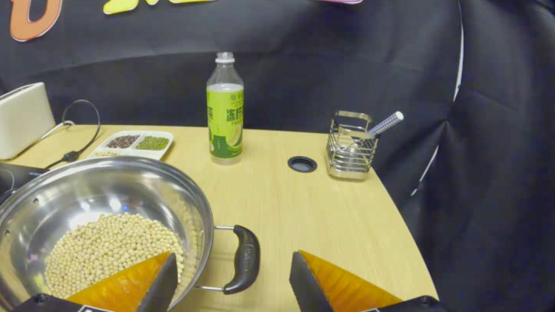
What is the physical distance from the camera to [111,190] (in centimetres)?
27.5

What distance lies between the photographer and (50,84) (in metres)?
0.534

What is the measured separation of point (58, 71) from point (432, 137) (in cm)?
128.8

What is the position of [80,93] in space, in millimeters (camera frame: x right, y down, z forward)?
(-617, -240, 583)

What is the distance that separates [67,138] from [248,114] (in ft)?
1.672

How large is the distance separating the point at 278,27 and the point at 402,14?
38.1 centimetres

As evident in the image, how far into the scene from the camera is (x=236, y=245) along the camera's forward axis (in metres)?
0.274

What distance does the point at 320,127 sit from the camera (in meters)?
0.730

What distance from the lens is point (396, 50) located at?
60.7 cm

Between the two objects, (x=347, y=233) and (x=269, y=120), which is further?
(x=269, y=120)

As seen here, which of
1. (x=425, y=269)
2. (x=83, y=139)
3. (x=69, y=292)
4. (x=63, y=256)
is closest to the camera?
(x=69, y=292)

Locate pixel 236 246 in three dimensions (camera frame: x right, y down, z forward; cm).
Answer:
(-4.6, 12.2, 27.3)

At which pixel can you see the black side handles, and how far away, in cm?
[244, 258], 18.8 cm

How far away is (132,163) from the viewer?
28.3cm

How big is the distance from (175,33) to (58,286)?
68.2 centimetres

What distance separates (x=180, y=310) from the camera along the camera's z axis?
0.185 m

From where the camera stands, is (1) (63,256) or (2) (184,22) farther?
(2) (184,22)

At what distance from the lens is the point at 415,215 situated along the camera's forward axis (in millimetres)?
867
